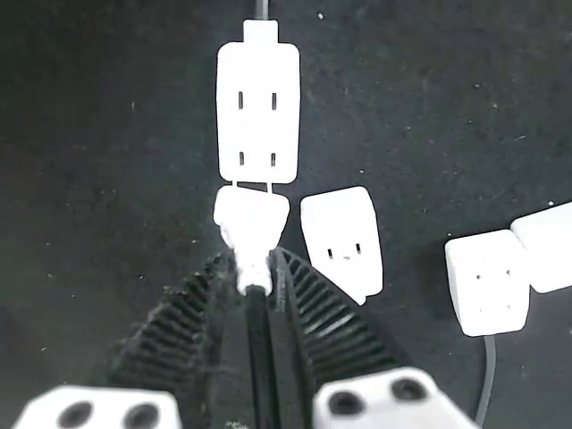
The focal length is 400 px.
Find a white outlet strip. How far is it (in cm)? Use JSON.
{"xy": [259, 97], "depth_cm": 14.3}
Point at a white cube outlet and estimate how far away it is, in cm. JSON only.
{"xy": [487, 282], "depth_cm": 17.6}
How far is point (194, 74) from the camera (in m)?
0.16
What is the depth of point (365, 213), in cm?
16.2
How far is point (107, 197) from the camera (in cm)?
18.5
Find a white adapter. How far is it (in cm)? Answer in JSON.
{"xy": [341, 241], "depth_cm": 16.9}
